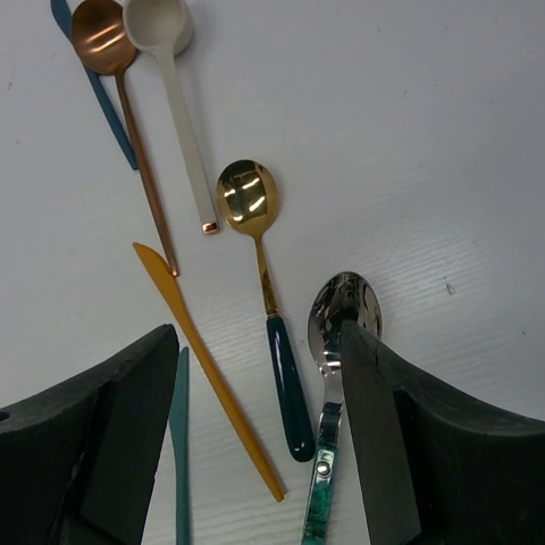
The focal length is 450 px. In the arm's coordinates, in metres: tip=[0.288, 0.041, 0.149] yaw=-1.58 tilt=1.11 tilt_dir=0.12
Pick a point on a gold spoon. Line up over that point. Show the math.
Gold spoon: at (101, 42)
Spot straight below the gripper: (312, 349)
Offset right in the picture ≈ -0.143 m
Offset up in the picture ≈ 0.219 m
Picture right, in the arm's axes = (cos(yaw), sin(yaw)) = (cos(-1.58), sin(-1.58)) = (-0.009, -1.000)
Picture up, in the arm's axes = (-sin(yaw), cos(yaw)) = (1.000, -0.009)
Move = offset right * picture right + offset up * picture up = -0.143 * (-0.009, -1.000) + 0.219 * (1.000, -0.009) = (0.220, 0.141) m
New position = tip + move = (0.288, 0.041) + (0.220, 0.141) = (0.508, 0.182) m
Length of the move = sqrt(0.220^2 + 0.141^2) = 0.261 m
Lined up before moving (within 0.02 m)? 0.261 >= 0.02, so no
